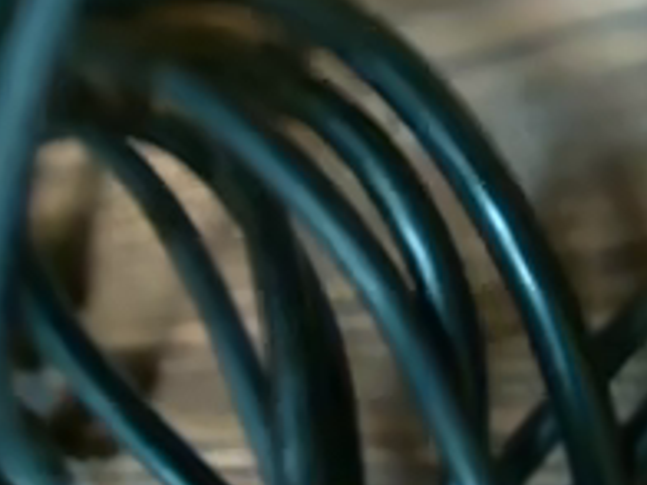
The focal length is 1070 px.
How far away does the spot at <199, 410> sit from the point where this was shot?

Roughly 15.5 cm.

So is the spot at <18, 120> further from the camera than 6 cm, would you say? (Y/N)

Y.

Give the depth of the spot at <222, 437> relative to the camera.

Roughly 15.5 cm.

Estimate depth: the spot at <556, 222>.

Roughly 11.4 cm.

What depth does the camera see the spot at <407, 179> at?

Roughly 10.3 cm.

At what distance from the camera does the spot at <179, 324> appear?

Roughly 15.0 cm.

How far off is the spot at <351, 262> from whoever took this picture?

Roughly 10.0 cm.

